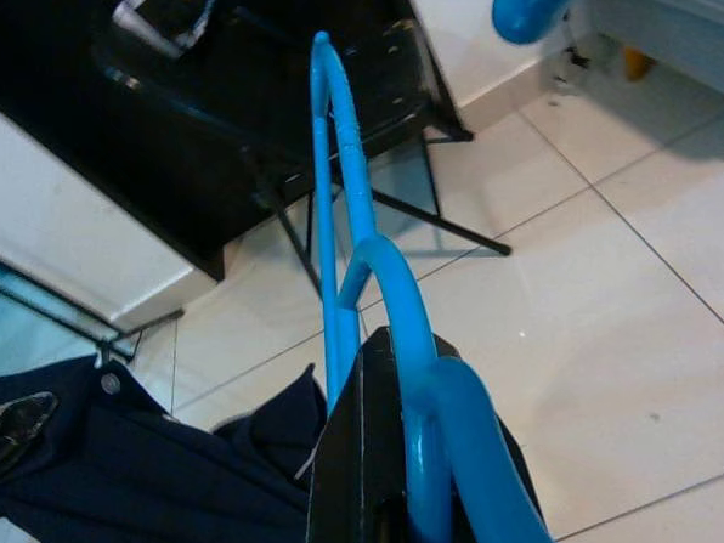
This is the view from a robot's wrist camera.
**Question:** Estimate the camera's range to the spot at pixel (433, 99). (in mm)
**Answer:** 808 mm.

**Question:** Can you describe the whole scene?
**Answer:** The view looks down past bright blue tubing and a black part at the bottom toward a floor of pale tiles. A black chair stands near a white wall, and dark navy fabric with a round metal button fills the lower left. Part of another rounded blue object shows at the top right.

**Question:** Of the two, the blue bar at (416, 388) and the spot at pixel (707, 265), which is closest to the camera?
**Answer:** The blue bar at (416, 388).

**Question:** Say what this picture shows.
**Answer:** A blue tubular frame is seen close up above a pale tiled floor, with a black chair behind it and dark navy fabric at the lower left.

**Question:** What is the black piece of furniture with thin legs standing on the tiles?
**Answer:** A chair

